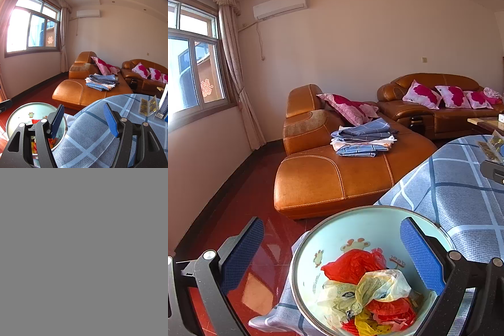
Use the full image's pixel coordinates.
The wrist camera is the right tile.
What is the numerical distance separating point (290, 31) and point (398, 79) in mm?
1755

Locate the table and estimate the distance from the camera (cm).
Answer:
(474, 211), 19.9 cm

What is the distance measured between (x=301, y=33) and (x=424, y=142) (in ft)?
7.662

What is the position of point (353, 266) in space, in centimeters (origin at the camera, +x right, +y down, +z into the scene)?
(3.3, 17.1, 27.4)

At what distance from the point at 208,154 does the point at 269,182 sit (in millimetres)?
724

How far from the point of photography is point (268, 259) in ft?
2.944

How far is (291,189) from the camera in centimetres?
87.7

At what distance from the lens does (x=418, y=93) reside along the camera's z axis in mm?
1924

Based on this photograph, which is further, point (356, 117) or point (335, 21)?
point (335, 21)

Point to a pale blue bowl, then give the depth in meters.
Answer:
[360, 229], 0.296 meters

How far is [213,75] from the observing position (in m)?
1.720

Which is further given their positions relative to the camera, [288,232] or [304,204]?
[288,232]

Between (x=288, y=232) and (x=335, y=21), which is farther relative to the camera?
(x=335, y=21)

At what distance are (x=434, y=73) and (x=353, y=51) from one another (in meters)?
1.304

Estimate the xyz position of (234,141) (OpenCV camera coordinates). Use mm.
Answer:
(-1282, -333, 1962)

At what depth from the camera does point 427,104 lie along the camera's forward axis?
1.856 meters

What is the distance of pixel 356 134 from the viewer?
1.026 meters

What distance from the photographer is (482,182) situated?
0.841 feet

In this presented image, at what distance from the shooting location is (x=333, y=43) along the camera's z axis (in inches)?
83.38

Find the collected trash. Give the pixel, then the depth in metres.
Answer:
(369, 291), 0.207 metres
